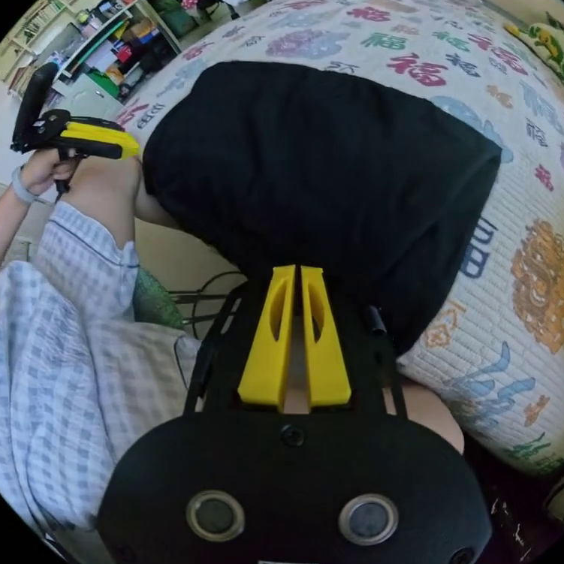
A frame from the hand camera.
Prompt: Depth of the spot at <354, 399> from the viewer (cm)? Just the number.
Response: 5.8

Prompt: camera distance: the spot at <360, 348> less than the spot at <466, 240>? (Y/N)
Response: Y

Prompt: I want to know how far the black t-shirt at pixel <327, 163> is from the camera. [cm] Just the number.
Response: 20.6

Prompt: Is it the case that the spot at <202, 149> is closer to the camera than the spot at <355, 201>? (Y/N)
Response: N

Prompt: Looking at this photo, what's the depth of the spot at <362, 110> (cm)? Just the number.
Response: 20.0

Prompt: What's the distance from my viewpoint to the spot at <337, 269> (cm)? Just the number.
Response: 21.9

